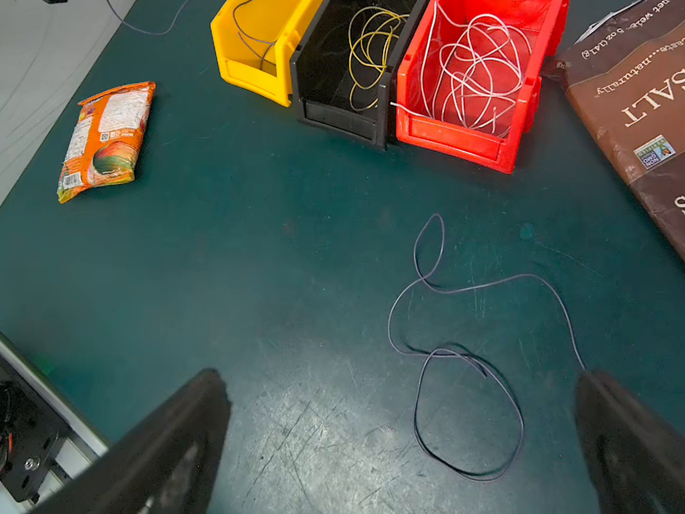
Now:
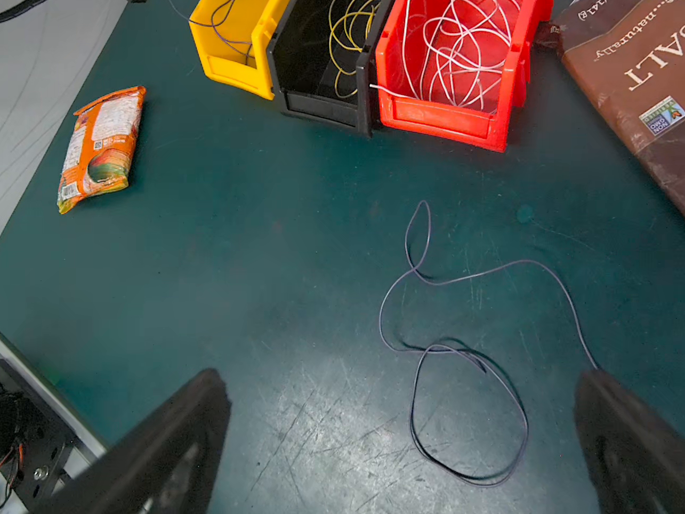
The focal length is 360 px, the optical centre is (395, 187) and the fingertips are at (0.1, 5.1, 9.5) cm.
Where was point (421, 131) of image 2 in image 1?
[435, 149]
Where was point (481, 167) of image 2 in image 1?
[487, 185]
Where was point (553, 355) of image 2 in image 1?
[548, 363]
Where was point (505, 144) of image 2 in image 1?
[513, 166]
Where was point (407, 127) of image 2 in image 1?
[421, 144]
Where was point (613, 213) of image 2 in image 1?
[607, 235]
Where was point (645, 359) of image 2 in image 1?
[631, 369]
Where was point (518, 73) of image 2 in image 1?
[530, 104]
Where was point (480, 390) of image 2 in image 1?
[481, 393]
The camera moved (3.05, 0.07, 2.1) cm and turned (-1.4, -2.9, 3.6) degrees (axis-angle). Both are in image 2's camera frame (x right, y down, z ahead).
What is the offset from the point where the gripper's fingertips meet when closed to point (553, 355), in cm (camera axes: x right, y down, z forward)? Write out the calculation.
Same point in image 1: (548, 363)
Lens distortion: small
Corrected for the turn = (548, 363) rotated by (1.4, 2.9, -3.6) degrees = (579, 346)
Parallax in x = 579 − 553 = 26 px
Pixels from centre = 579 − 395 = 184 px
Depth = (focal length × move right − pixels from centre × move ahead) ÷ parallax = (360 × 3.05 − 184 × 2.1) ÷ 26 = (1098 − 386.4) ÷ 26 = 711.6 ÷ 26 = 27.4 cm
Right of the camera ≈ 12.0 cm
Down from the camera ≈ 12.0 cm
Offset = (right, down, depth) − fingertips = (12.0, 12.0, 27.4) − (0.1, 5.1, 9.5) = (11.9, 6.9, 17.9) cm
Would the fingertips close on that exact spot? no
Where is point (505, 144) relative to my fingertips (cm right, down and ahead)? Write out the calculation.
Same point in image 1: (513, 166)
Lens distortion: small
Corrected for the turn = (513, 166) rotated by (1.4, 2.9, -3.6) degrees = (532, 149)
Parallax in x = 532 − 505 = 27 px
Pixels from centre = 532 − 395 = 137 px
Depth = (focal length × move right − pixels from centre × move ahead) ÷ parallax = (360 × 3.05 − 137 × 2.1) ÷ 27 = (1098 − 287.7) ÷ 27 = 810.3 ÷ 27 = 30.0 cm
Right of the camera ≈ 9.2 cm
Down from the camera ≈ -3.4 cm
Offset = (right, down, depth) − fingertips = (9.2, -3.4, 30.0) − (0.1, 5.1, 9.5) = (9.1, -8.5, 20.5) cm
Would the fingertips close on that exact spot? no
